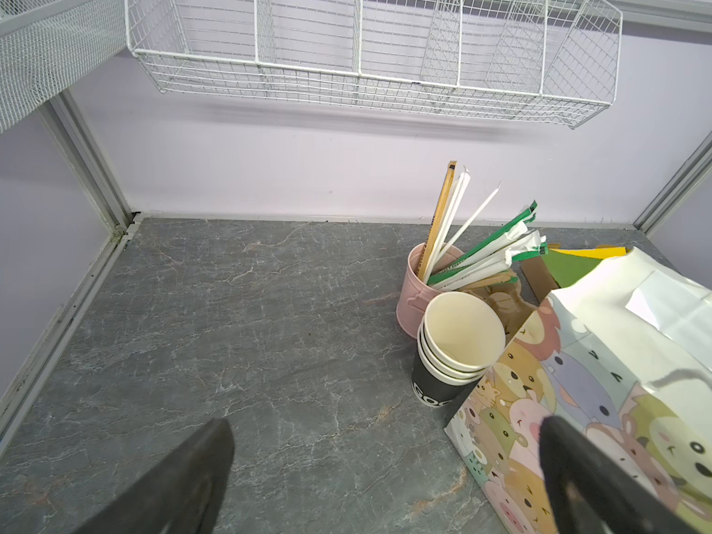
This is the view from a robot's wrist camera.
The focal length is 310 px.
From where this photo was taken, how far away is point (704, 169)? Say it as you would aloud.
Six hundred fifteen millimetres

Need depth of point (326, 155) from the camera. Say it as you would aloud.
Five hundred ninety-one millimetres

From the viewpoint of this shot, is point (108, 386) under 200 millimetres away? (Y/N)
N

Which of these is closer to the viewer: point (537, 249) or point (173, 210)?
Point (537, 249)

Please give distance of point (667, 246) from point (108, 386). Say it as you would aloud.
One thousand one hundred twenty-one millimetres

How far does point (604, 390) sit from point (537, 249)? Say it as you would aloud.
One hundred fifty-seven millimetres

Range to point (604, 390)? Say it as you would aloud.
One hundred eighty-four millimetres

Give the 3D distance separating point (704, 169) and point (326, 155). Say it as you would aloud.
Eight hundred thirteen millimetres

